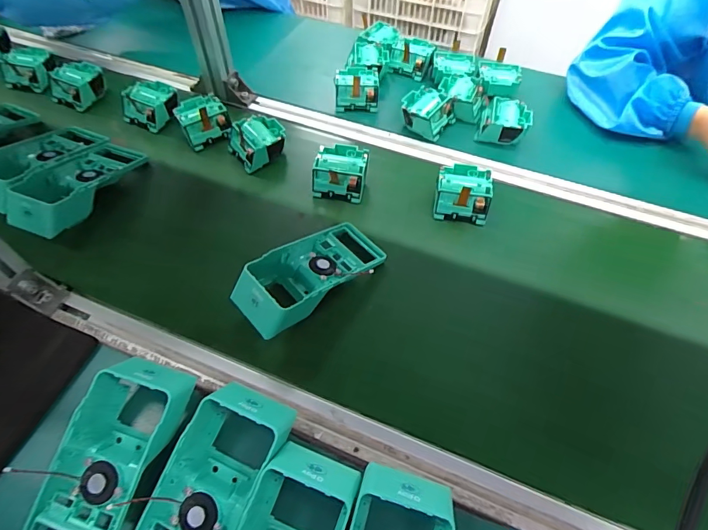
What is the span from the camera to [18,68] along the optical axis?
828 mm

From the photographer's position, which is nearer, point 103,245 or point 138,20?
point 103,245

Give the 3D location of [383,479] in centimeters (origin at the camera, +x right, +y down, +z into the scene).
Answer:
(2.6, 18.8, 36.3)

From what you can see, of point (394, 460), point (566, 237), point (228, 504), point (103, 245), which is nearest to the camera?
point (228, 504)

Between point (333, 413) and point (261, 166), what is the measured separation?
0.403m

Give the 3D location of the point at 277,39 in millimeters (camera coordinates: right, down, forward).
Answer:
(-174, -515, 947)

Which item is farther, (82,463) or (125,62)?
(125,62)

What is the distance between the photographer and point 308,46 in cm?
102.9

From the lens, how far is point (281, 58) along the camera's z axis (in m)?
0.969

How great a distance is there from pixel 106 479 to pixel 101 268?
42.4 cm

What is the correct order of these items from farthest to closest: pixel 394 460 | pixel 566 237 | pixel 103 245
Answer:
1. pixel 103 245
2. pixel 566 237
3. pixel 394 460

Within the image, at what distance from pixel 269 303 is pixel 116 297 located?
48.0 centimetres

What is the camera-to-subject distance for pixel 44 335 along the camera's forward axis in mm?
471

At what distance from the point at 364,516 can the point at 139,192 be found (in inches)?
23.00

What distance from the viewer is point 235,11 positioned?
824 millimetres

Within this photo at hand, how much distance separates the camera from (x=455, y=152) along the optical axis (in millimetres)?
668

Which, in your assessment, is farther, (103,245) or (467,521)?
(103,245)

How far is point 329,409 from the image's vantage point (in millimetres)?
441

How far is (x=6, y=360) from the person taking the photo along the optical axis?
1.465ft

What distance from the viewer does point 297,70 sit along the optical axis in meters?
1.028

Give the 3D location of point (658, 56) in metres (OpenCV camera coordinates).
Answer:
(0.500, -0.341, 0.680)

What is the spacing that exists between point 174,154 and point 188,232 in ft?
0.592

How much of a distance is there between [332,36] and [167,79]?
0.474 m
